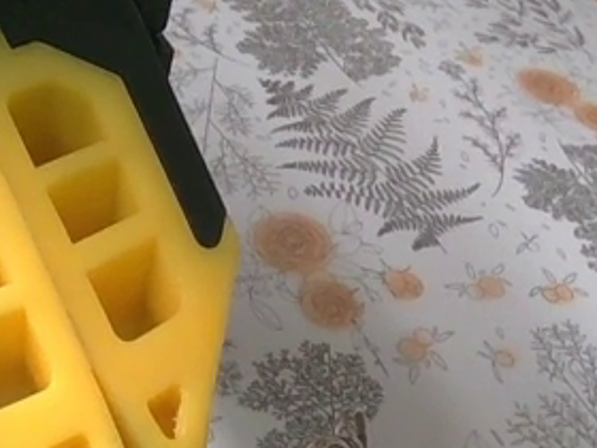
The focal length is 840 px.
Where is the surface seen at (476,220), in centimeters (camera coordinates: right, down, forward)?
(9.4, -0.2, 44.3)

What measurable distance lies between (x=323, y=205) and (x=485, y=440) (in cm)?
14.7

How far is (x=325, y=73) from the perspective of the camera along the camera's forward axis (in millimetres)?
523

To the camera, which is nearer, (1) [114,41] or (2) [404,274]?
(1) [114,41]

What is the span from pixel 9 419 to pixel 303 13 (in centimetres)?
50.8

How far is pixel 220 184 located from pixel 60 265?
332mm

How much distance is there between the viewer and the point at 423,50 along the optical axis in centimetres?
56.0

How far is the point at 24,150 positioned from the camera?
0.104m

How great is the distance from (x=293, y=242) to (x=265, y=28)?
0.199m

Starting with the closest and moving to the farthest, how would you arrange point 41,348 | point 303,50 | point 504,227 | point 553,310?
point 41,348
point 553,310
point 504,227
point 303,50

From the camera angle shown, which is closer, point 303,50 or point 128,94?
point 128,94

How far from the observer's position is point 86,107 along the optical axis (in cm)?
11.0

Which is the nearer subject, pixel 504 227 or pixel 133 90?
pixel 133 90

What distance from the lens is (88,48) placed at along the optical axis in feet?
0.364

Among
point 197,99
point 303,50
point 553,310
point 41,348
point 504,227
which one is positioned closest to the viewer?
point 41,348

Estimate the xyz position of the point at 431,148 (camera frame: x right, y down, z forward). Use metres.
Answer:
(0.077, -0.044, 0.483)

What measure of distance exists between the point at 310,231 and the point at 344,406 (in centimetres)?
10.2

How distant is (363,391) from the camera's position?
353 mm

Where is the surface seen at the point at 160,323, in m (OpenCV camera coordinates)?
(-0.019, 0.014, 0.116)

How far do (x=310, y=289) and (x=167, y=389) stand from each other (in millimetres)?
286

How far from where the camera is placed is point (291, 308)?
1.248ft

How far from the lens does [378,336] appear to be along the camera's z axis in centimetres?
37.6

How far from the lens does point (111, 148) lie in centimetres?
10.9
